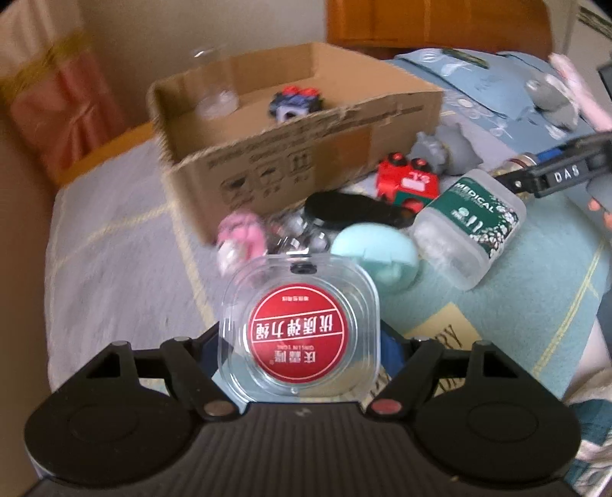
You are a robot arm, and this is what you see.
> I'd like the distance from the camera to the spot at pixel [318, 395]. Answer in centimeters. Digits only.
11.3
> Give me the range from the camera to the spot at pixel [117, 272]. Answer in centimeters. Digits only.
19.6
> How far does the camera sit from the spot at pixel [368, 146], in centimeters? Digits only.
21.9
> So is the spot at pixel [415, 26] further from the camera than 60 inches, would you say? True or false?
False
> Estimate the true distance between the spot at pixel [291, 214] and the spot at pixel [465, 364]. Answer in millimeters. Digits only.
170
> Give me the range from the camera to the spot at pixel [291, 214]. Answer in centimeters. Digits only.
22.1
